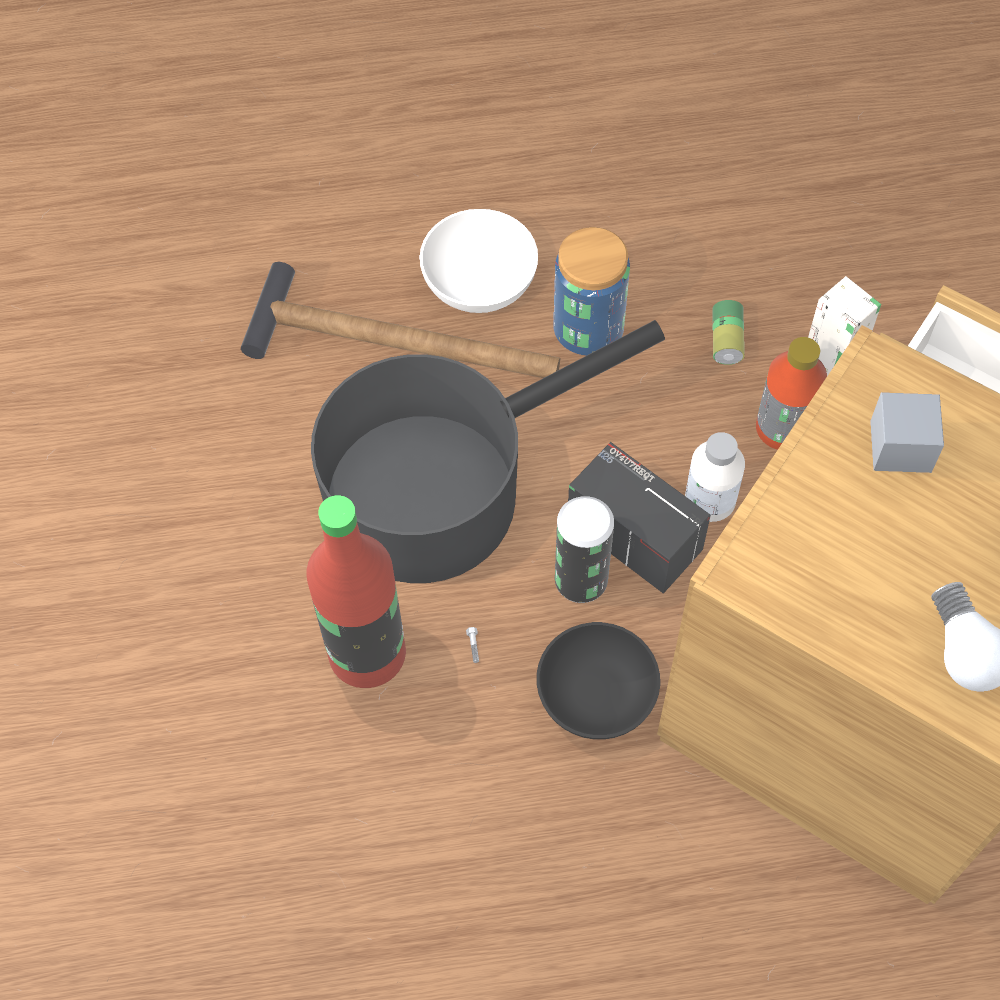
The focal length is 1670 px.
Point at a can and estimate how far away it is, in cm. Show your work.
Location: (583, 549)
Edge pixels: (556, 547), (610, 551)
Size in the image = √((610 − 556)² + (551 − 547)²) = 54 px
Real size ≈ 5.0 cm
Distance from the camera = focal length × real size / size in the image = 1670 × 5.0 / 54 = 154.6 cm
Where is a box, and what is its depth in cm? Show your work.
Location: (644, 516)
Edge pixels: (611, 550), (663, 481)
Size in the image = √((663 − 611)² + (550 − 481)²) = 86 px
Real size ≈ 8.9 cm
Distance from the camera = focal length × real size / size in the image = 1670 × 8.9 / 86 = 172.8 cm
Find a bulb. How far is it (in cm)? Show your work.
Location: (968, 640)
Edge pixels: (959, 582), (981, 690)
Size in the image = √((981 − 959)² + (690 − 582)²) = 110 px
Real size ≈ 8.2 cm
Distance from the camera = focal length × real size / size in the image = 1670 × 8.2 / 110 = 124.5 cm
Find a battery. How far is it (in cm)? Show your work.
Location: (728, 332)
Edge pixels: (727, 300), (729, 364)
Size in the image = √((729 − 727)² + (364 − 300)²) = 64 px
Real size ≈ 6.9 cm
Distance from the camera = focal length × real size / size in the image = 1670 × 6.9 / 64 = 180.0 cm
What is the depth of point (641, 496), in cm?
161.3
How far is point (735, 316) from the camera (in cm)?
176.4
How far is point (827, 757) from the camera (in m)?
1.378
